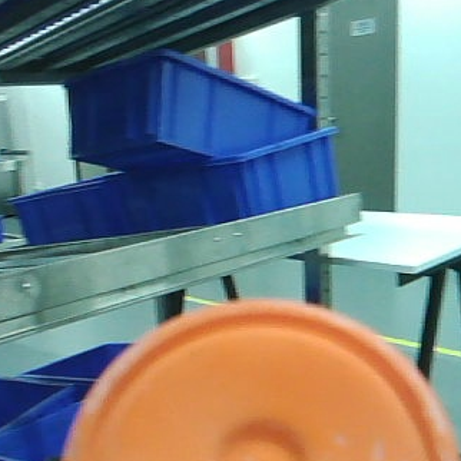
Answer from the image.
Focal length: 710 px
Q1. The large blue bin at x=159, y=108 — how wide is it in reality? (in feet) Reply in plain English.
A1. About 0.6 ft.

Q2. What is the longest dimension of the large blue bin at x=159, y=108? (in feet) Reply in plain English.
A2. It measures roughly 1.5 ft.

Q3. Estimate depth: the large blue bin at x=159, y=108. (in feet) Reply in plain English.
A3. It's roughly 4.2 ft from the lens.

